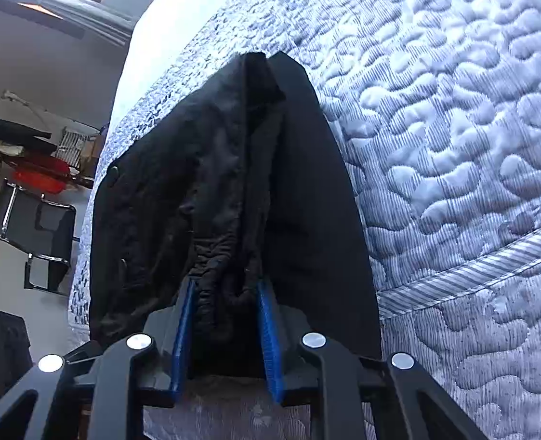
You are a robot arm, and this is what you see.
1. Point (37, 279) is it farther from camera than point (84, 111)? Answer in JSON.
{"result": false}
2. Which one is more distant from the lens: point (65, 40) or point (169, 28)? Answer in JSON.
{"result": "point (65, 40)"}
3. Please identify which of point (446, 336) and point (429, 79) is nearest the camera. Answer in JSON.
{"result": "point (446, 336)"}
4. Compute the depth of point (160, 271) in camera coordinates. Measure in centimeters. No need to be exact. Answer in JSON.
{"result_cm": 20}
5. So how far is point (446, 336) from point (65, 40)? Measure in centimeters. No need to be exact. Answer in JSON.
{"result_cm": 275}
6. What's the 3D distance point (37, 279) to point (160, 271)? Measure in centimeters. No need to be exact. Answer in JSON.
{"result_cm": 226}
